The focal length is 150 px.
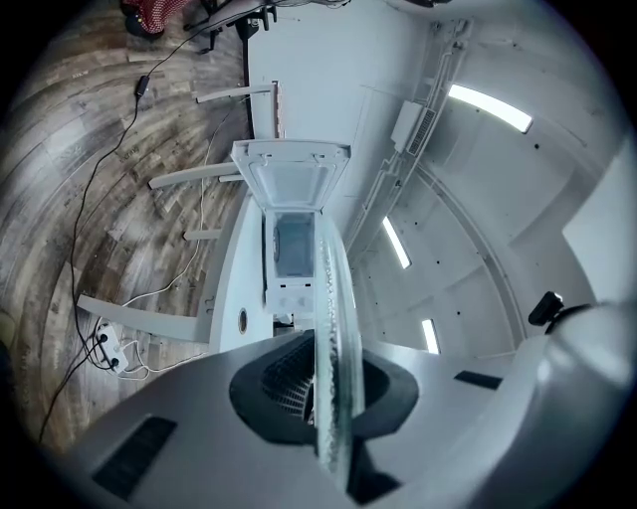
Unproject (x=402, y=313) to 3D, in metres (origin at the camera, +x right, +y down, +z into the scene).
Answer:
(2.170, 1.518, 3.419)

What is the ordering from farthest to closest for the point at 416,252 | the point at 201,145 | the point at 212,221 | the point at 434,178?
1. the point at 416,252
2. the point at 434,178
3. the point at 212,221
4. the point at 201,145

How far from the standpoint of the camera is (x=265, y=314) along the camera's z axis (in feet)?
1.897

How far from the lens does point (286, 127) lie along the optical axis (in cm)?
226.7

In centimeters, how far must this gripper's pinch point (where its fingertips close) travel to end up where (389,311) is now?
464.7

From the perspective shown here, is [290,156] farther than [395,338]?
No

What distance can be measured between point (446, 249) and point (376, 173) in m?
2.272

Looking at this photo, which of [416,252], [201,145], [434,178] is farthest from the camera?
[416,252]

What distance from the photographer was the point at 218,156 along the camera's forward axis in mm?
1304

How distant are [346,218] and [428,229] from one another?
2.233 meters

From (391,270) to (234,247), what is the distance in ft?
13.912

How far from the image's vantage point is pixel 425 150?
2.180m

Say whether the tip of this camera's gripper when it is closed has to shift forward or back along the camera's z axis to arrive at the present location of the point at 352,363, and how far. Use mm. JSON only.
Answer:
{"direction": "back", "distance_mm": 43}

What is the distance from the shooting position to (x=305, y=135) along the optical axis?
2.433 meters

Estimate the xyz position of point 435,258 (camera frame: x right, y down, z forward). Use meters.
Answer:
(2.323, 0.085, 2.535)

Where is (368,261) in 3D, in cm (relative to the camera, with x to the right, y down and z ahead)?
(174.5, 25.0, 501.2)

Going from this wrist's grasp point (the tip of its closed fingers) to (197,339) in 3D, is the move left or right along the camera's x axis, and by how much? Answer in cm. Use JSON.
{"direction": "left", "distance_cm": 23.6}

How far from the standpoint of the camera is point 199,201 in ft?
3.590

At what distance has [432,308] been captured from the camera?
256.1 cm

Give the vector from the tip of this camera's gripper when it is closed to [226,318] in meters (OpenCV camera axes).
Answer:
(-0.182, 0.069, 0.138)

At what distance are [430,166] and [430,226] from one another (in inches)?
45.82

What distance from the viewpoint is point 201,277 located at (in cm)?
114.9

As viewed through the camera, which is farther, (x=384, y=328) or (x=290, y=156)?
(x=384, y=328)

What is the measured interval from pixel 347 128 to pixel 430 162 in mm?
1691

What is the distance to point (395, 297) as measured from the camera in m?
3.712

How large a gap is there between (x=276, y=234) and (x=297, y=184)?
36.4 cm

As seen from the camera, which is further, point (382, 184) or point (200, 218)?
point (382, 184)
